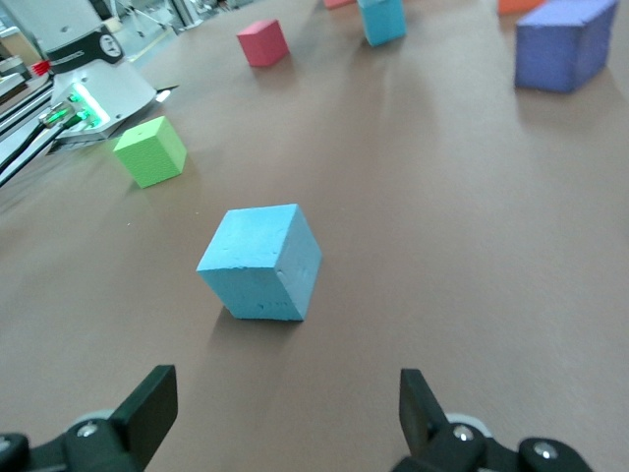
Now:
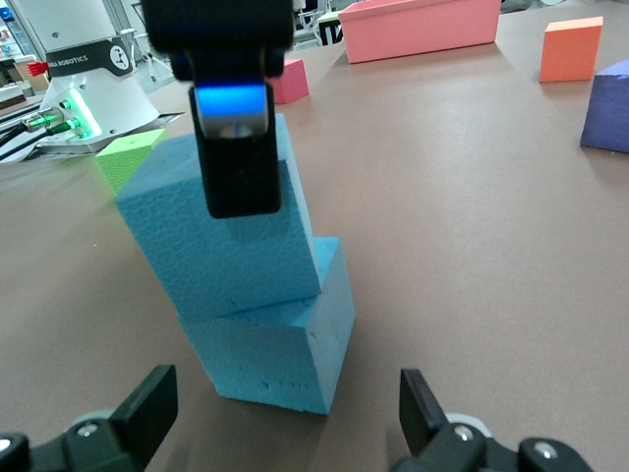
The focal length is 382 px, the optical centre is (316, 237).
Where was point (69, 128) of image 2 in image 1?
[80, 119]
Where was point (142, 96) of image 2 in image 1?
[137, 78]
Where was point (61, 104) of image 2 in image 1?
[69, 99]
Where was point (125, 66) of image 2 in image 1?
[117, 53]
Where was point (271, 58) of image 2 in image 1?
moved
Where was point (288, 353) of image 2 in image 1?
[268, 284]
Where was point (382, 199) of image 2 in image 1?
[348, 156]
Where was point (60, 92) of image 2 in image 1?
[66, 88]
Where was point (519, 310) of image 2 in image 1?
[436, 236]
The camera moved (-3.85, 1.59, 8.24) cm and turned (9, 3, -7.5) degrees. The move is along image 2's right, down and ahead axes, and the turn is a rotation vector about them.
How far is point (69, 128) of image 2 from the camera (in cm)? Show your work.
In image 1: (80, 119)
Lens distortion: small
Without the rotation = (80, 119) rotated by (-9, -3, 7.5) degrees = (76, 149)
Disparity in y = 149 - 128 = 21 px
Pixels from centre = 149 - 237 = -88 px
Depth = (focal length * move down - pixels from centre * move ahead) / disparity = (382 * 1.59 - (-88) * 8.24) / 21 = (607.38 - (-725.12)) / 21 = 1332.5 / 21 = 63.5 cm
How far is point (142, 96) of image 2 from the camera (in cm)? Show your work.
In image 1: (137, 78)
Lens distortion: small
Without the rotation = (137, 78) rotated by (-9, -3, 7.5) degrees = (141, 119)
Disparity in y = 119 - 96 = 23 px
Pixels from centre = 119 - 237 = -118 px
Depth = (focal length * move down - pixels from centre * move ahead) / disparity = (382 * 1.59 - (-118) * 8.24) / 23 = (607.38 - (-972.32)) / 23 = 1579.7 / 23 = 68.7 cm
